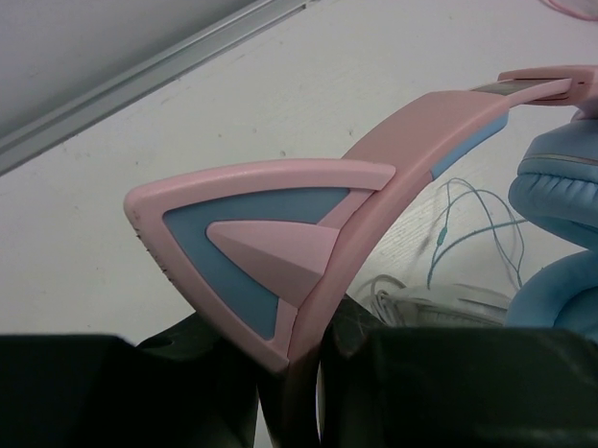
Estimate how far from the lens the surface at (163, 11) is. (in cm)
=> From the lens, the surface at (163, 11) is about 48.1 centimetres away.
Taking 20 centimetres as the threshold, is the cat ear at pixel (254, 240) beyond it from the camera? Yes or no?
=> No
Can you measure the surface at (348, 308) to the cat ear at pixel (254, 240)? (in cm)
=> Straight-line distance, the surface at (348, 308) to the cat ear at pixel (254, 240): 3.1 centimetres.
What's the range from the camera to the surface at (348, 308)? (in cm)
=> Measured from the camera, the surface at (348, 308) is 8.8 centimetres away.
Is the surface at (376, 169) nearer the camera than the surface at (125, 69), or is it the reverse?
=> For the surface at (376, 169) versus the surface at (125, 69), closer to the camera is the surface at (376, 169).
